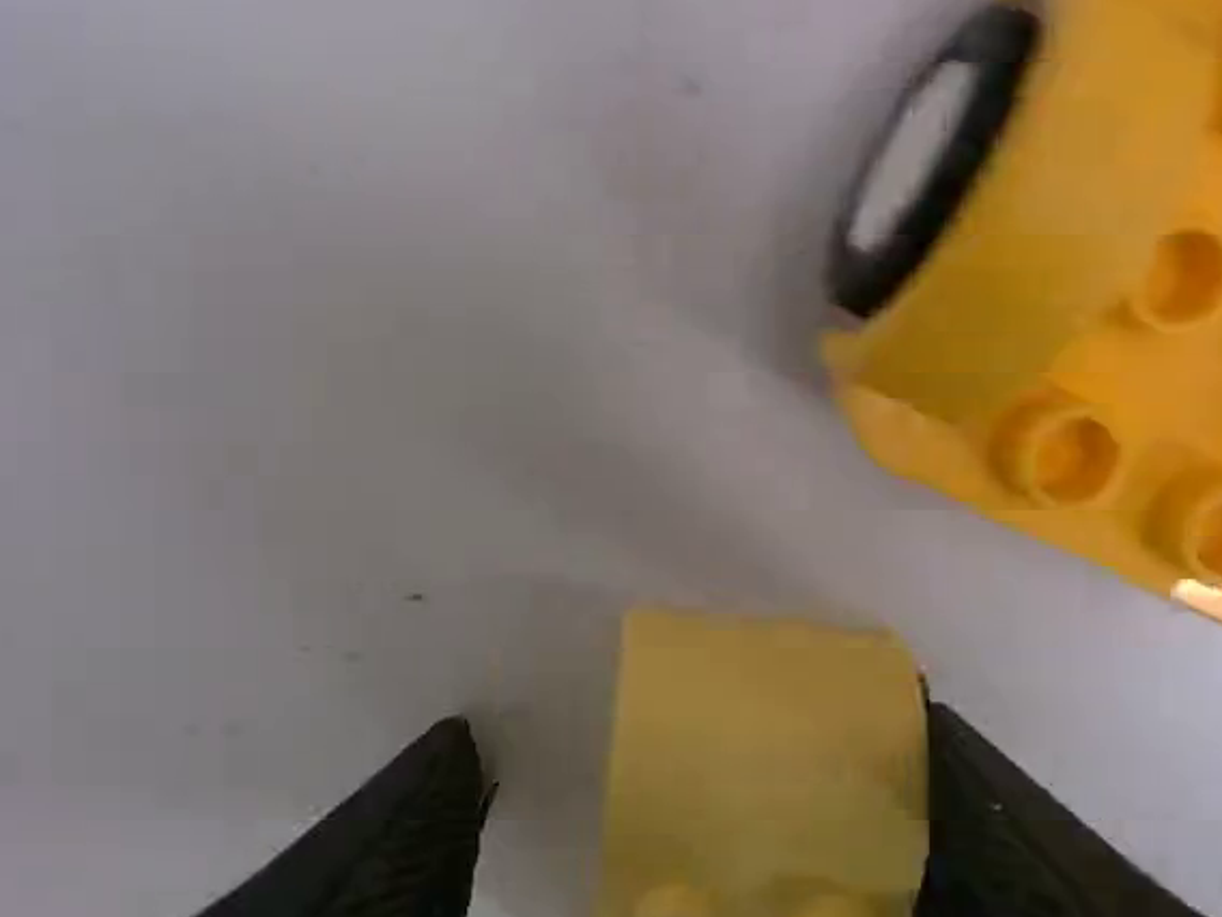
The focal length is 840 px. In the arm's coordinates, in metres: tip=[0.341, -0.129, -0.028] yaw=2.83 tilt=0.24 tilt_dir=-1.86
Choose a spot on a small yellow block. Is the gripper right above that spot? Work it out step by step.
Small yellow block: pixel (762, 767)
Going straight down, the gripper lands at: (693, 754)
Error right in the picture ≈ 0.007 m
Error up in the picture ≈ 0.008 m
Picture right, in the arm's axes = (cos(yaw), sin(yaw)) = (cos(2.83), sin(2.83)) = (-0.952, 0.307)
Picture up, in the arm's axes = (-sin(yaw), cos(yaw)) = (-0.307, -0.952)
Move = error right × picture right + error up × picture up = 0.007 × (-0.952, 0.307) + 0.008 × (-0.307, -0.952) = (-0.009, -0.005) m
Goal = tip + move = (0.341, -0.129) + (-0.009, -0.005) = (0.332, -0.134) m
Distance to move = √((-0.009)² + (-0.005)²) = 0.010 m
Lined up (within 0.02 m)? 0.010 < 0.02, so yes
